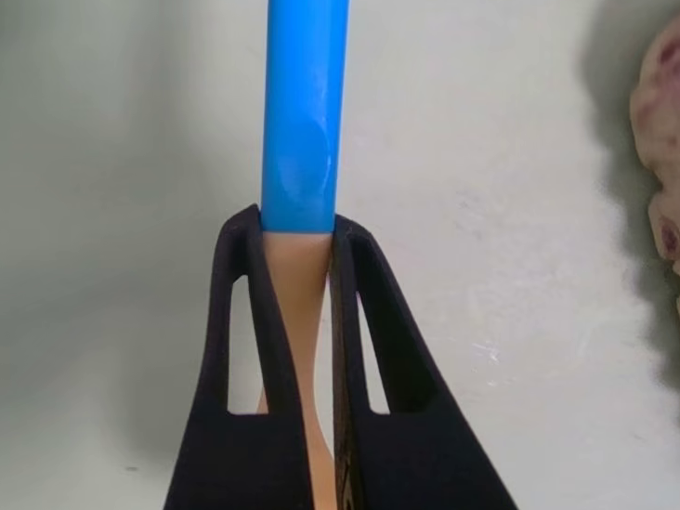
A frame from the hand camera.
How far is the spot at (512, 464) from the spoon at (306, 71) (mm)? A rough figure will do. 148
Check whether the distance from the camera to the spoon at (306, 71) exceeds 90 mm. yes
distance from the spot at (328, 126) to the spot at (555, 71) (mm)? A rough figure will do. 103
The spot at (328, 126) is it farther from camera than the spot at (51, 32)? no
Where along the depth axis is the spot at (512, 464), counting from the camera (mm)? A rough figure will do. 204
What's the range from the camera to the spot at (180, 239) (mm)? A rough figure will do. 183
